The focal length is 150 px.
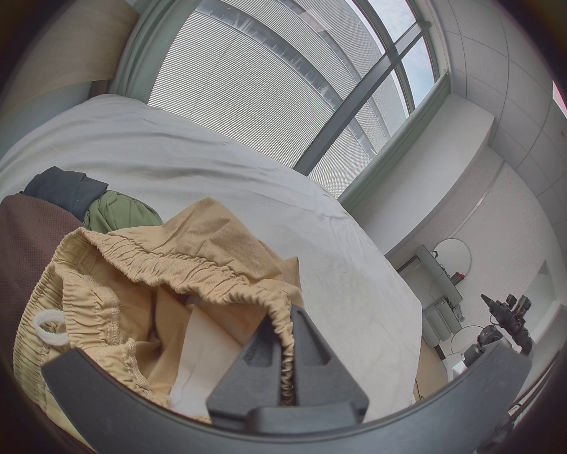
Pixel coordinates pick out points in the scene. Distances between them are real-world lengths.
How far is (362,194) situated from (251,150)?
61.42 inches

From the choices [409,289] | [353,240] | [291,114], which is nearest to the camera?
[353,240]

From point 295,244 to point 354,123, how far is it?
4.928 feet

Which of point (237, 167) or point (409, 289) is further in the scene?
point (409, 289)

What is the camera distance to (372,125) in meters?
1.313

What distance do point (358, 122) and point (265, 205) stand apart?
147.6cm

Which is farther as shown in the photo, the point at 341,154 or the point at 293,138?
the point at 341,154

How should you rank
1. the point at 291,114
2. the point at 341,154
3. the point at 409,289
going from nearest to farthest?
the point at 409,289 → the point at 291,114 → the point at 341,154

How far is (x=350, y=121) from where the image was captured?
1206 mm

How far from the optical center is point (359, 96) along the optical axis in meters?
1.028

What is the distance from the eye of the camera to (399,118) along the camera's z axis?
1.343m

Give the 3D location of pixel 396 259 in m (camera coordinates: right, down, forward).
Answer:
(1.778, 0.503, 2.045)

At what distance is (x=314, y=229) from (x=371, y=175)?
161.6 centimetres

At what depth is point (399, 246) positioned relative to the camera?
1.832 metres

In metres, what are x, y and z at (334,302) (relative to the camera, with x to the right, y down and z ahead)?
(0.121, 0.179, 0.330)

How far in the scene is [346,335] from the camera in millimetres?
273

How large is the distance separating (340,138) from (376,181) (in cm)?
84.9

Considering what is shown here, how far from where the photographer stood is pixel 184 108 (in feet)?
2.334

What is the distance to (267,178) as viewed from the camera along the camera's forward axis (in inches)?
25.93

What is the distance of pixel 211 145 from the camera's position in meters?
0.571

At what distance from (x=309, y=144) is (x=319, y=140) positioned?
0.106 meters

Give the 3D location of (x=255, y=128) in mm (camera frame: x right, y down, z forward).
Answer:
(-214, -756, 1045)

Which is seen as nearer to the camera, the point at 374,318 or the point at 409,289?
the point at 374,318
